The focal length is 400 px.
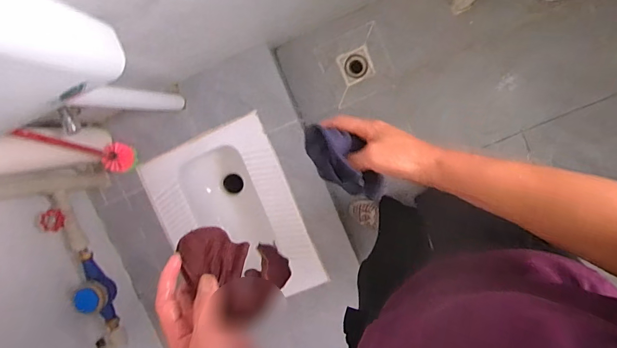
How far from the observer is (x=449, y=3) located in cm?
119.8

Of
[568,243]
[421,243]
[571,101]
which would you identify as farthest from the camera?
[571,101]

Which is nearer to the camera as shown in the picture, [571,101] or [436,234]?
[436,234]

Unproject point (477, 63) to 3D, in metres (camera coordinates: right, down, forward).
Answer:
(0.523, -0.343, 1.226)

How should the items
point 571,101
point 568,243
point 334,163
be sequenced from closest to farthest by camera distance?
point 568,243
point 334,163
point 571,101

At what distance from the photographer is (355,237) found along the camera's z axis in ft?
4.300

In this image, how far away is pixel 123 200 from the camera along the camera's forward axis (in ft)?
4.339

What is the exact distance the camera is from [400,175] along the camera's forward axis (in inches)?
16.55

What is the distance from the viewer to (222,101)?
1218 mm

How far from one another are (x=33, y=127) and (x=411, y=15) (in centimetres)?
110.2

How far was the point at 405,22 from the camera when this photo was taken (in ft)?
4.046

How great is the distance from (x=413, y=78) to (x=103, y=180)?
1.086m

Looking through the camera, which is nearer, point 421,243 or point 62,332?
point 421,243

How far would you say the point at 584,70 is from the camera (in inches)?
48.70

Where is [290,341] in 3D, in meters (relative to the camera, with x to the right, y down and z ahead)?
(-0.058, 0.542, 1.282)

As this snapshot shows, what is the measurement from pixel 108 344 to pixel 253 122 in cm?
78.8

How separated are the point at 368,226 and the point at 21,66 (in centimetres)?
101.4

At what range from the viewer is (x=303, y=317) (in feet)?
4.191

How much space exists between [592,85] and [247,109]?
1.087 metres

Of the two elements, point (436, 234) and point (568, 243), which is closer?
point (568, 243)

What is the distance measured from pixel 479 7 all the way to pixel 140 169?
1167 mm

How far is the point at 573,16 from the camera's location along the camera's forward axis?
46.37 inches

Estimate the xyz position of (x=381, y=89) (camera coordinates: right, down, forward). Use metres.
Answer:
(0.237, -0.276, 1.290)
